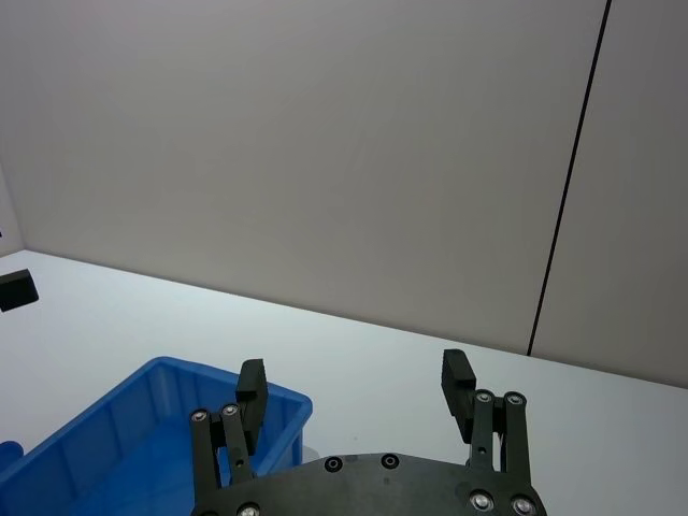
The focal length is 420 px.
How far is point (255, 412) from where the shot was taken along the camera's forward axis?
0.479 ft

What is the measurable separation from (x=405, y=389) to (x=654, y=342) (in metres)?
0.303

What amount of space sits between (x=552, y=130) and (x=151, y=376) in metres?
0.495

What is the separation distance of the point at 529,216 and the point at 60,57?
29.24 inches

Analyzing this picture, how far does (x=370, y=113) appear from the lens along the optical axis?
0.529 meters

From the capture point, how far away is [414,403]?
47.7 centimetres

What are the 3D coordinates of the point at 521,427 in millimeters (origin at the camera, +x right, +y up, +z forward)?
(57, -54, 133)

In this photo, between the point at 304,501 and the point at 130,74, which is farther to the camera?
the point at 130,74

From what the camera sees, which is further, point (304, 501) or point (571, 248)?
point (571, 248)

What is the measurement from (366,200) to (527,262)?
220mm

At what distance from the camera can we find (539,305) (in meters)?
0.541

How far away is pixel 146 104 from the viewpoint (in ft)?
2.108

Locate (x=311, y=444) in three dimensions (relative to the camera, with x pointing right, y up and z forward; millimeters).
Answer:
(-31, -187, 423)

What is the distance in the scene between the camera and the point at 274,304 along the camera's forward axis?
669 millimetres

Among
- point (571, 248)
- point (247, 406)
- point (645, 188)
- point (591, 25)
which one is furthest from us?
point (571, 248)

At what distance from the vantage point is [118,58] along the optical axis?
630 mm

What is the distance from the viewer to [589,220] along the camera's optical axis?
480 millimetres

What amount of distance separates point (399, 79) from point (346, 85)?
67 millimetres

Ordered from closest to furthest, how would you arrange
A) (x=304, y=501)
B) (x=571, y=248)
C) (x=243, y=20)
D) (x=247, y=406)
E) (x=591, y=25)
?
(x=304, y=501)
(x=247, y=406)
(x=591, y=25)
(x=571, y=248)
(x=243, y=20)

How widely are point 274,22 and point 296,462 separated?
508mm

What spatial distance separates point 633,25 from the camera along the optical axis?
407 mm

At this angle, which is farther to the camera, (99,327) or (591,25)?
(99,327)

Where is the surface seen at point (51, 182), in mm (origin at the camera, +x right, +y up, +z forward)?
(-543, 142, 782)
